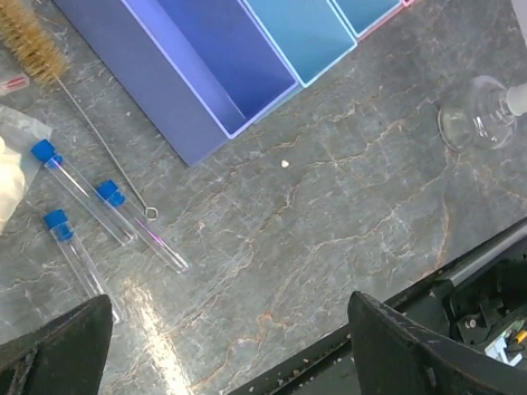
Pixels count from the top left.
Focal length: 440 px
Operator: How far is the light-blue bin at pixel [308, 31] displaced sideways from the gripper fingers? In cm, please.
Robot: Right: 6.2 centimeters
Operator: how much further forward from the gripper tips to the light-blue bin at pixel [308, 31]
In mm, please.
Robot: 277 millimeters
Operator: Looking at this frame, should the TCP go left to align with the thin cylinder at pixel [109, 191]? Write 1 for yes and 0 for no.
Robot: 1
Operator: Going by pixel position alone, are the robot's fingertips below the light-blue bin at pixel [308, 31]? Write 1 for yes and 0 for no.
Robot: 1
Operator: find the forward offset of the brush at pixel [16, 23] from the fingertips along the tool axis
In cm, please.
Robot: 20.2 centimeters
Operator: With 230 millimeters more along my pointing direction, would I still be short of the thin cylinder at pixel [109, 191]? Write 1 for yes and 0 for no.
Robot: 0
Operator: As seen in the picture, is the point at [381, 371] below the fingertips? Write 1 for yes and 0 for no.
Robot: 1
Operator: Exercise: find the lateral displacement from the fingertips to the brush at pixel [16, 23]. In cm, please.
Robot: Left: 13.4 centimeters
